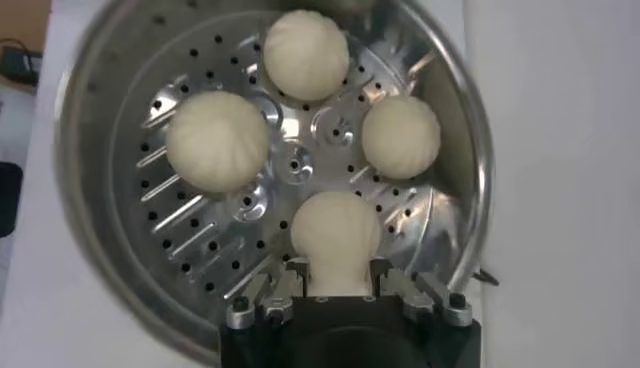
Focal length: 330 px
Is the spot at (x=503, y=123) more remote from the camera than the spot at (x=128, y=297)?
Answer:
Yep
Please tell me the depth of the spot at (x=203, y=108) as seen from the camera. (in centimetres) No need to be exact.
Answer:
23 centimetres
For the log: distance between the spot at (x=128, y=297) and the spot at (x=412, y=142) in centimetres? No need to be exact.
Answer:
22 centimetres
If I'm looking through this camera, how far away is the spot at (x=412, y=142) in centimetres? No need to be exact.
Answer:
27 centimetres
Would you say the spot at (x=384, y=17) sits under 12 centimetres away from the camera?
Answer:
Nope
